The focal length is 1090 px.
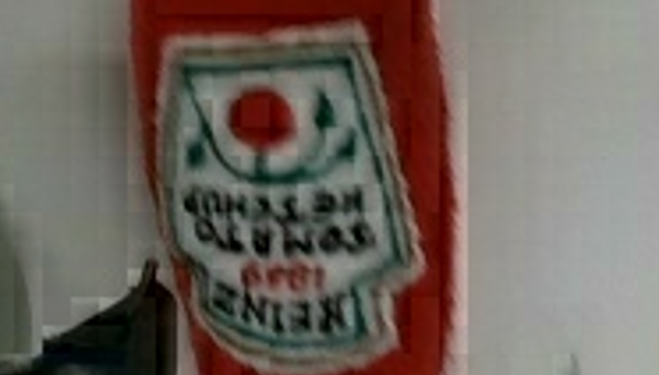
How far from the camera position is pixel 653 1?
0.283 metres

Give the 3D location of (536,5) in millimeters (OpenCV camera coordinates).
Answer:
(52, -46, 279)

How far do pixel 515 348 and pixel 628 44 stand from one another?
3.19 inches

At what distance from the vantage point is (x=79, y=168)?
267mm

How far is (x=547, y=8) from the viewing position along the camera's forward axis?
11.00 inches

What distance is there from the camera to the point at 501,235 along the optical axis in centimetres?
27.6

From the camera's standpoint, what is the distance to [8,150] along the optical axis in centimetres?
26.5

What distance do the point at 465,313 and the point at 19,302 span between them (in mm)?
109

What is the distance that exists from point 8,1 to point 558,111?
0.459 ft

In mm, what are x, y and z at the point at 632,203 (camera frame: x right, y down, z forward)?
(74, 4, 279)

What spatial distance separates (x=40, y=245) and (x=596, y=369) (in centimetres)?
13.9

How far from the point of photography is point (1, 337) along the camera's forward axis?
0.864ft

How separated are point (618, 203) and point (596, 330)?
32 mm

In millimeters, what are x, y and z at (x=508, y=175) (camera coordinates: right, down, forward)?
(44, -3, 277)

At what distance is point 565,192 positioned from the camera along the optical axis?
0.278 m

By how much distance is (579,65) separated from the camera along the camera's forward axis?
0.280 m

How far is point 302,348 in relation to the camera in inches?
9.16
